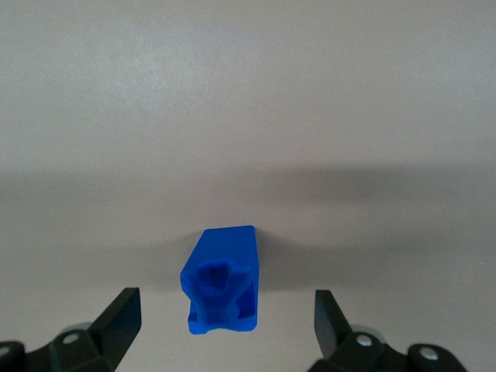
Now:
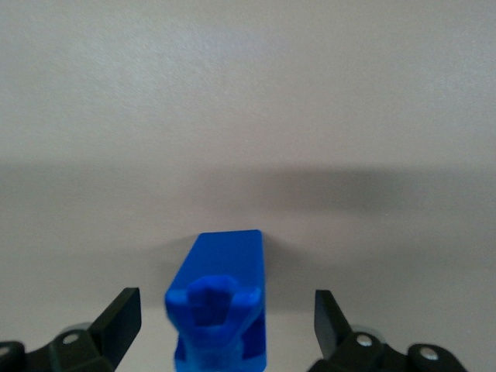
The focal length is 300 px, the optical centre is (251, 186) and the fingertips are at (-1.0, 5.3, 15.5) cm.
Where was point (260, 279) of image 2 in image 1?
[251, 261]
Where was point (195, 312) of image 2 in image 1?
[203, 285]
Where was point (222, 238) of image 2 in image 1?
[222, 232]
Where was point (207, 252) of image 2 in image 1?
[210, 243]
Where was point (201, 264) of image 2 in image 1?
[206, 252]
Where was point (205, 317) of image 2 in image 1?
[210, 288]
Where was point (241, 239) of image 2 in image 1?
[238, 232]
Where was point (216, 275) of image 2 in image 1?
[217, 259]
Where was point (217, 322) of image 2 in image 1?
[218, 291]
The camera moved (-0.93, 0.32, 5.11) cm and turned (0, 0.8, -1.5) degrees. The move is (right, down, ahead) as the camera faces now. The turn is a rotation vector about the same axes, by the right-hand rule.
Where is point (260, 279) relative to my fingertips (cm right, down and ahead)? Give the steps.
Same point in image 1: (251, 261)
Lens distortion: small
Corrected for the turn = (251, 261) rotated by (0, -0.8, 1.5) degrees = (245, 261)
Parallax in y = 261 − 279 = -18 px
Pixels from centre = 261 − 186 = 75 px
Depth = (focal length × move down − pixels from centre × move ahead) / parallax = (300 × 0.32 − 75 × 5.11) / (-18) = (96 − 383.25) / (-18) = -287.25 / (-18) = 16.0 cm
Right of the camera = (x − centre x) × depth / focal length = (260 − 251) × 16.0 / 300 = 0.5 cm
Down from the camera = (y − centre y) × depth / focal length = (279 − 186) × 16.0 / 300 = 5.0 cm
Offset = (right, down, depth) − fingertips = (0.5, 5.0, 16.0) − (-1.0, 5.3, 15.5) = (1.5, -0.3, 0.5) cm
Would the fingertips close on that exact spot? yes
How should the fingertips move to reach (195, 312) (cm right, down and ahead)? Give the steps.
Same point in image 1: (203, 285)
Lens distortion: small
Corrected for the turn = (203, 285) rotated by (0, -0.8, 1.5) degrees = (196, 284)
Parallax in y = 284 − 312 = -28 px
Pixels from centre = 284 − 186 = 98 px
Depth = (focal length × move down − pixels from centre × move ahead) / parallax = (300 × 0.32 − 98 × 5.11) / (-28) = (96 − 500.78) / (-28) = -404.78 / (-28) = 14.5 cm
Right of the camera = (x − centre x) × depth / focal length = (195 − 251) × 14.5 / 300 = -2.7 cm
Down from the camera = (y − centre y) × depth / focal length = (312 − 186) × 14.5 / 300 = 6.1 cm
Offset = (right, down, depth) − fingertips = (-2.7, 6.1, 14.5) − (-1.0, 5.3, 15.5) = (-1.7, 0.8, -1.0) cm
Would the fingertips close on that exact spot? yes
